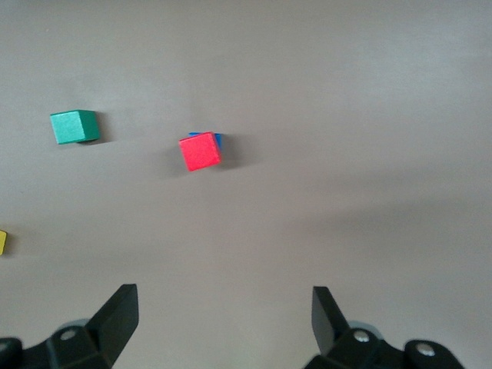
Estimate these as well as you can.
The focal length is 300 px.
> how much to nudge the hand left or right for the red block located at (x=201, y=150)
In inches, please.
2.2 in left
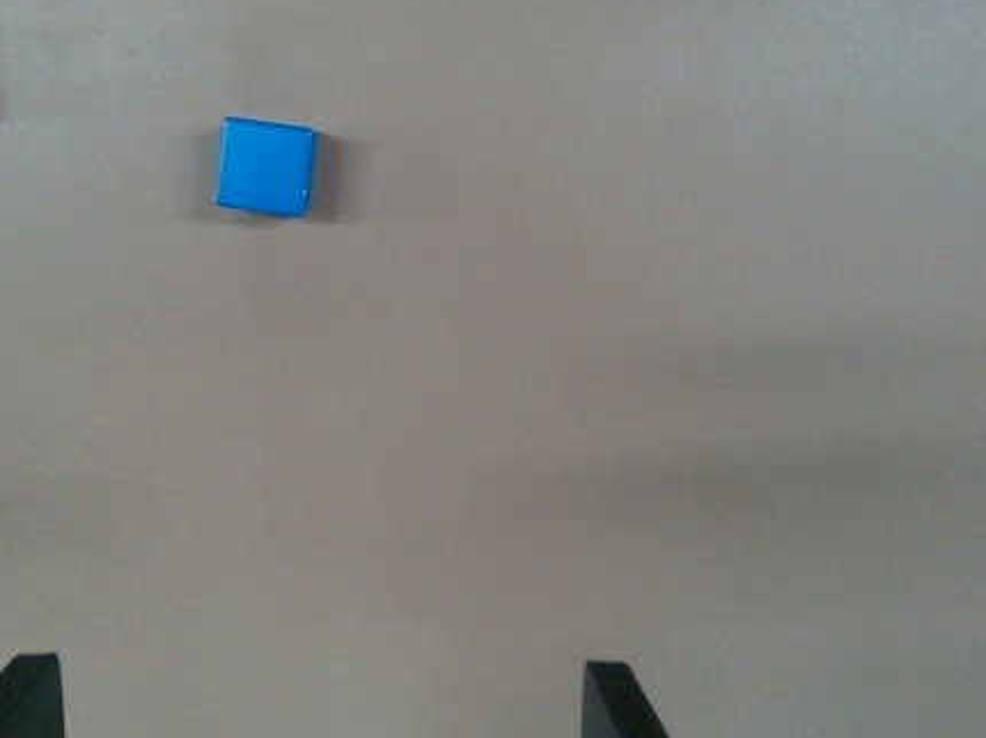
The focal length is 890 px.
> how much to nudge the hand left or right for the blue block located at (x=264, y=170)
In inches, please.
2.2 in left
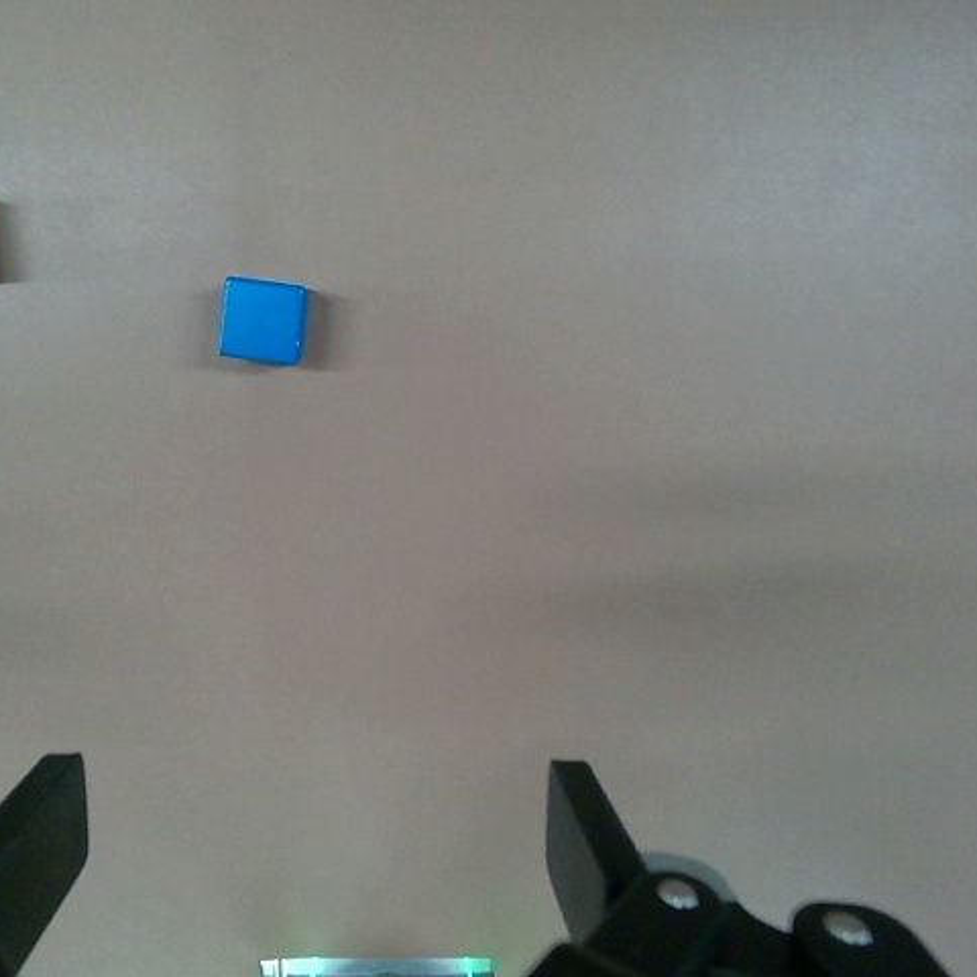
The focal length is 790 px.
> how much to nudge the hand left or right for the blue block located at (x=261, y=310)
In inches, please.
2.3 in left
